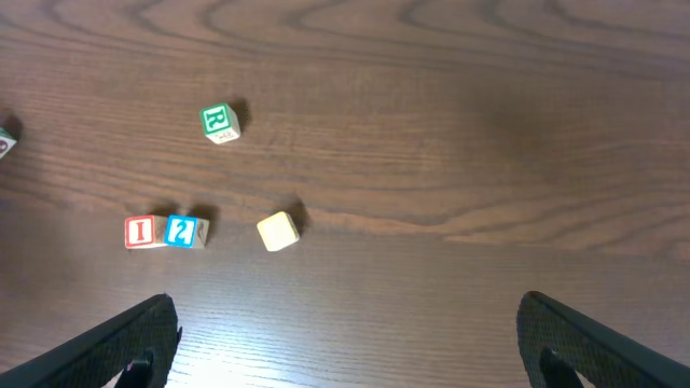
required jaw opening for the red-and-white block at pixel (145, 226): 4 centimetres
